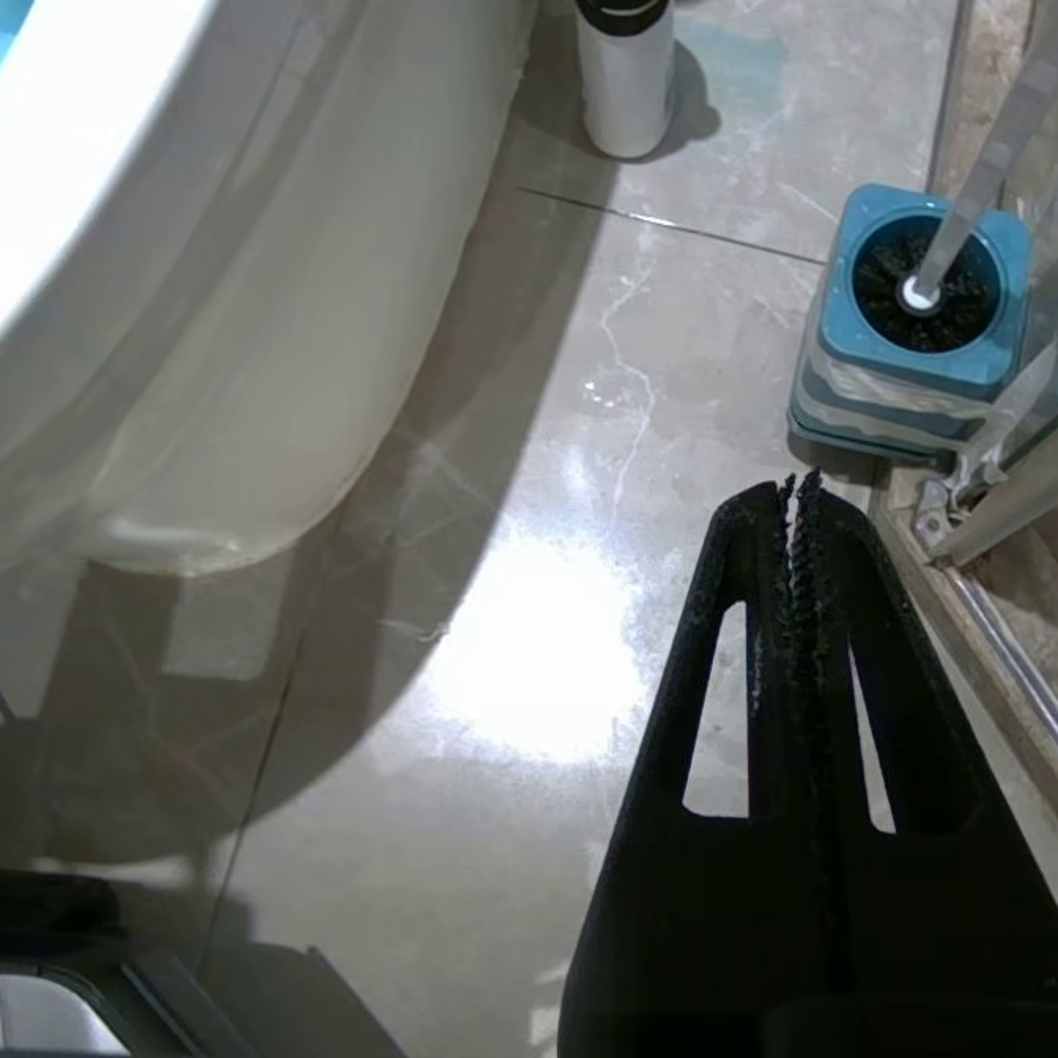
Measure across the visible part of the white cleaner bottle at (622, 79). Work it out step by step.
Physical size ≈ 5.7 cm
Endpoints: (581, 79), (671, 79)
Apparent size = 671 - 581 = 90 px
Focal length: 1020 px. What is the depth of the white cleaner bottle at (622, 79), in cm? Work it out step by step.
Distance from the camera = focal length * physical size / apparent size = 1020 * 5.7 / 90 = 64.6 cm
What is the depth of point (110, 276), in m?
0.287
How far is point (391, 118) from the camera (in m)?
0.523
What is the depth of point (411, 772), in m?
0.637
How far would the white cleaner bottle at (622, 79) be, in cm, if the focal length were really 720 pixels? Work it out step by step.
Distance from the camera = focal length * physical size / apparent size = 720 * 5.7 / 90 = 45.6 cm
